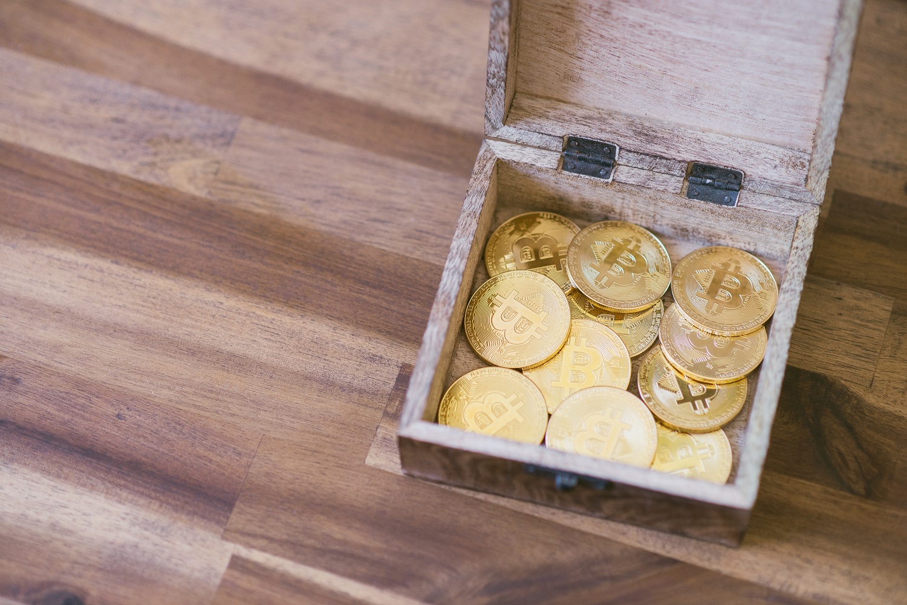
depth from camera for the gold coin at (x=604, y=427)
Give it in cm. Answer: 37.0 cm.
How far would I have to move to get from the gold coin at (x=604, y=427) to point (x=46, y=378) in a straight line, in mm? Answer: 215 mm.
